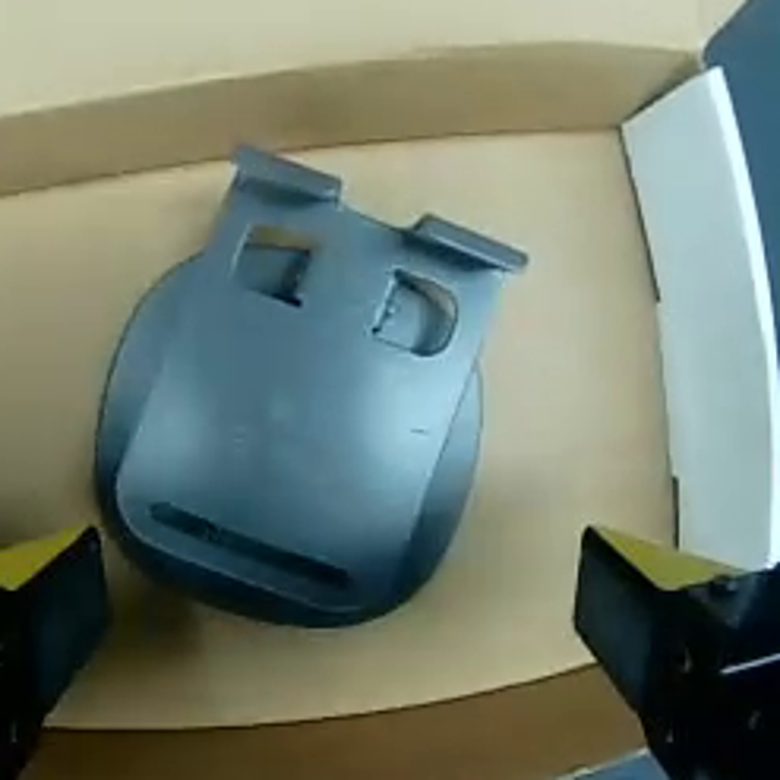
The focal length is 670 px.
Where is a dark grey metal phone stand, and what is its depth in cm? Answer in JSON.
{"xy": [292, 412], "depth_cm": 12.9}
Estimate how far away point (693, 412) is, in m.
0.14
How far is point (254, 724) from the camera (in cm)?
14.2
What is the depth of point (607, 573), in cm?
9.2
